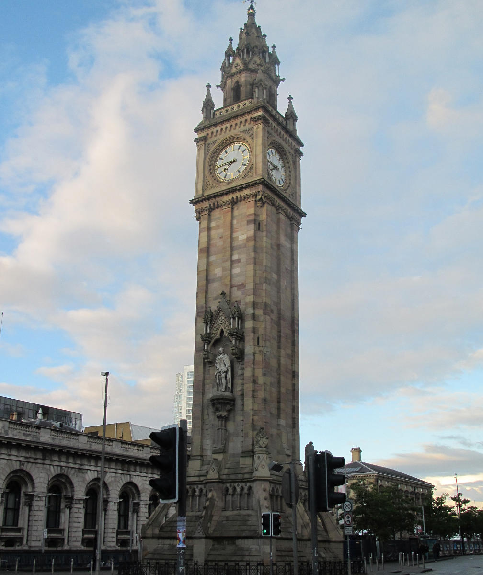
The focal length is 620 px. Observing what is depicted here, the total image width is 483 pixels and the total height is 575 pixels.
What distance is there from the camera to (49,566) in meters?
46.5

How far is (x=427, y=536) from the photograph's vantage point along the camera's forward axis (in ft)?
257

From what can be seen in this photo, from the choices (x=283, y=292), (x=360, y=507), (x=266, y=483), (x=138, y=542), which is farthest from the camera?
(x=360, y=507)

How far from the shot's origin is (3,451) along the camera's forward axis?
46.8m

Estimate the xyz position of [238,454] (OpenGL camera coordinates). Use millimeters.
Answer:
(-206, -11003, -41125)

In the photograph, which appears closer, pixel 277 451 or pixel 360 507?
pixel 277 451

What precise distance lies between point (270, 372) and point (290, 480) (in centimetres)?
2573

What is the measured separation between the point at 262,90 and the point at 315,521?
4312cm

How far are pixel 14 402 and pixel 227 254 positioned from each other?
4514cm

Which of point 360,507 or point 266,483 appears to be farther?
point 360,507

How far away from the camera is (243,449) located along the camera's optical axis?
40.9m

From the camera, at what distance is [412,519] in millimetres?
76625

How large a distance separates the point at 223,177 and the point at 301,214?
7.33m

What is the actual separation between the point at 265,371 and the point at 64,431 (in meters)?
20.1

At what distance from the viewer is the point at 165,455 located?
12.5m

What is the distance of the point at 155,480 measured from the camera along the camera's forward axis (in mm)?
12039

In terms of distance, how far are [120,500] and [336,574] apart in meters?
25.5

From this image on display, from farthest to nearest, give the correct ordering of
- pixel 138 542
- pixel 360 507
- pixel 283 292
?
pixel 360 507 → pixel 138 542 → pixel 283 292

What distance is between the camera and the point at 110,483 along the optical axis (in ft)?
184

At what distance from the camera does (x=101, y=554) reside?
52.5 meters

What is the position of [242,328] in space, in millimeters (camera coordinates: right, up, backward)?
(51, -2926, -43938)

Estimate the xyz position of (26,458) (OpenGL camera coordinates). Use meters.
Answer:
(-16.70, -13.28, -48.38)
